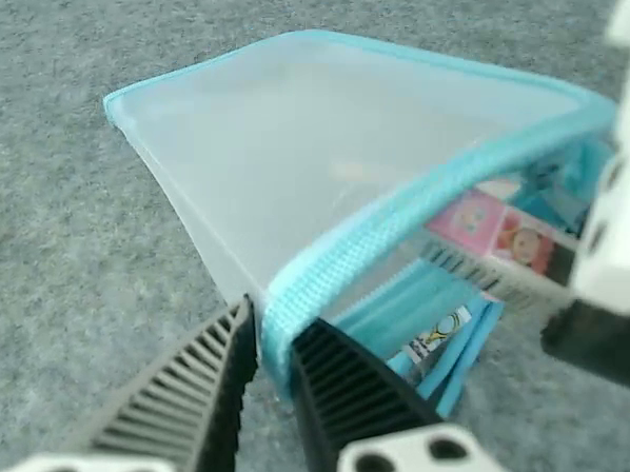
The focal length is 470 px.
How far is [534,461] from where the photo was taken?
0.586ft

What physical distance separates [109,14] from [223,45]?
3.37 inches

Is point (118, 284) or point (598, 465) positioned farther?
point (118, 284)

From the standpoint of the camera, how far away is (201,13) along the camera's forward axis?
1.019ft

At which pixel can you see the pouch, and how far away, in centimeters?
(322, 158), 21.4 centimeters

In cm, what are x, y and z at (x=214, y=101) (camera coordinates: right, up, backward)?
(-5.2, 6.9, -24.4)

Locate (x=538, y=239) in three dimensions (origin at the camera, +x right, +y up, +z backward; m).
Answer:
(0.052, -0.001, -0.112)

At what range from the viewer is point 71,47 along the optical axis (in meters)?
0.297

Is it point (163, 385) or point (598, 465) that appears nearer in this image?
point (163, 385)

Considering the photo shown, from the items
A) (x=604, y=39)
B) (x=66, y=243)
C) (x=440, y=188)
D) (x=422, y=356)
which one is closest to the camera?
(x=440, y=188)

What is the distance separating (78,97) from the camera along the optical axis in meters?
0.276

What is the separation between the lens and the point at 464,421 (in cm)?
18.6

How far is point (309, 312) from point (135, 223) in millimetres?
155

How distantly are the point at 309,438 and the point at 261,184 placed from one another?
0.133m

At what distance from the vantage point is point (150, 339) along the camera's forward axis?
0.204 metres

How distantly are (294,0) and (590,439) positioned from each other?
294 mm

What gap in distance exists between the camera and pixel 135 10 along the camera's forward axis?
313 millimetres

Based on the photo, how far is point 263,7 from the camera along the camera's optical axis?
0.313 meters
